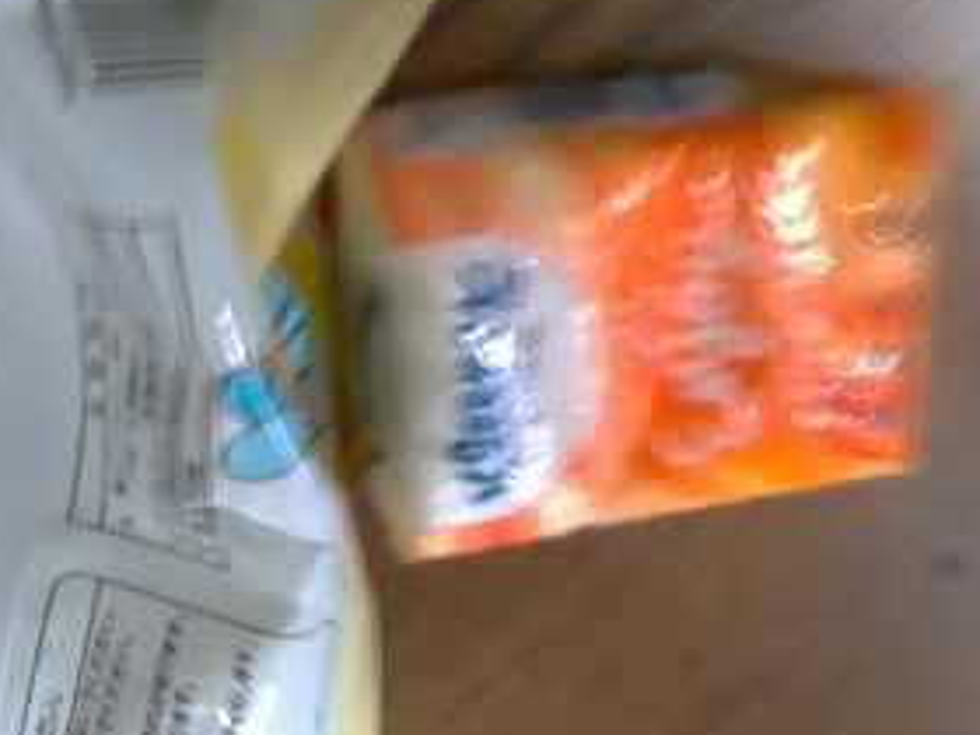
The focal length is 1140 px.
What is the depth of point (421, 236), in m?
0.140
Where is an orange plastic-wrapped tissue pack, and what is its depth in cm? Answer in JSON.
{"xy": [642, 243], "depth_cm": 14.5}
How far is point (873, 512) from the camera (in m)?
0.196
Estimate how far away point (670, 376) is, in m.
0.152
